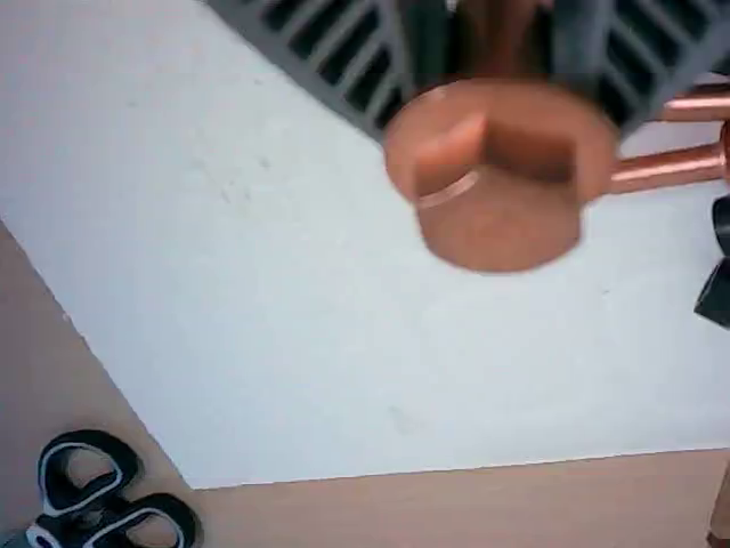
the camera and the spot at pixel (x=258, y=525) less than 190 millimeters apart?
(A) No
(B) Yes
A
